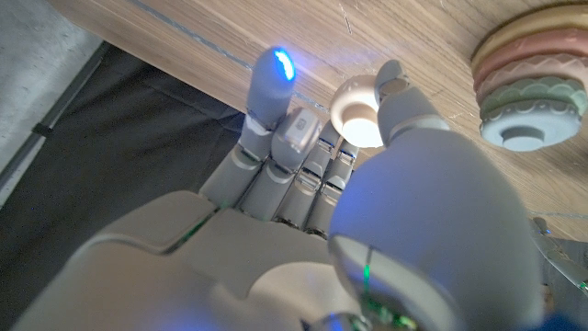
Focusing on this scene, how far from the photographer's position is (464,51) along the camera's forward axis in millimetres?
225

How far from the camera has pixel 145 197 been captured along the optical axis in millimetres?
574

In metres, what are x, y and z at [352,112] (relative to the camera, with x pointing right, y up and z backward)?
(0.033, 0.033, -0.122)

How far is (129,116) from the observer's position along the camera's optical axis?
58.5 cm

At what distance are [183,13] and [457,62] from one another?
41.0 centimetres

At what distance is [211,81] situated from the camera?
529 mm

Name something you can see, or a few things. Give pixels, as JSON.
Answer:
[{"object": "small cream ring", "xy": [356, 116]}]

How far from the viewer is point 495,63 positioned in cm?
19.2

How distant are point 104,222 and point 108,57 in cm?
42.8

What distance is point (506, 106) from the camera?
0.175 metres

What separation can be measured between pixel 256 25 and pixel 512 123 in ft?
1.054

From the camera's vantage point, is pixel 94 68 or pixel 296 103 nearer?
pixel 296 103

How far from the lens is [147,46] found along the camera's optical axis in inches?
19.22

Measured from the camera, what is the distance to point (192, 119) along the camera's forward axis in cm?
63.1

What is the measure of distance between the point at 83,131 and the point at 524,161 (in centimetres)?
99.9

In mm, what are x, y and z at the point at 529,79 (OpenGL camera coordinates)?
(193, 72, -170)

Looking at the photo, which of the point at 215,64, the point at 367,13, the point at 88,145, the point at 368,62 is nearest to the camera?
the point at 367,13

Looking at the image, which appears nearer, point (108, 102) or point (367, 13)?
point (367, 13)
